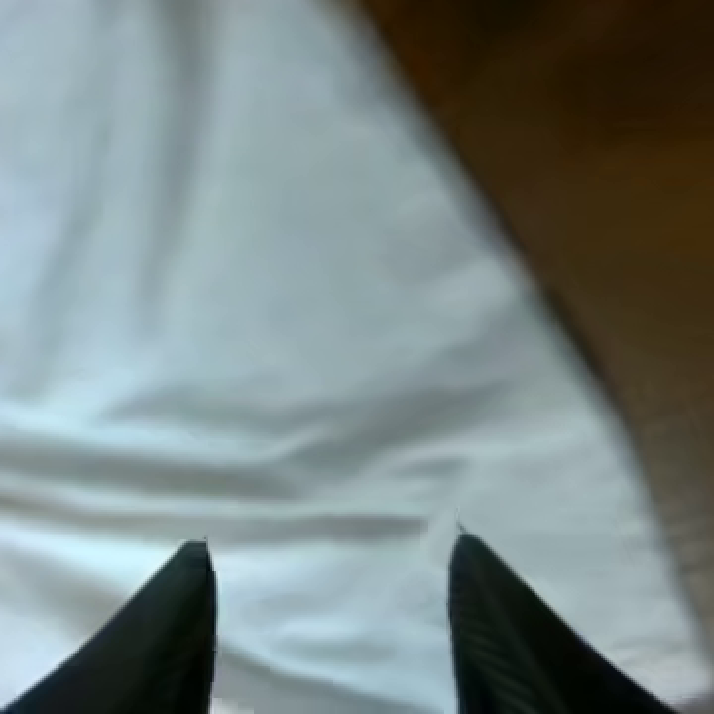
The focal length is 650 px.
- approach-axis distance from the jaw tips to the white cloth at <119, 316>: 12 cm
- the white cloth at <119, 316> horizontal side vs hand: left
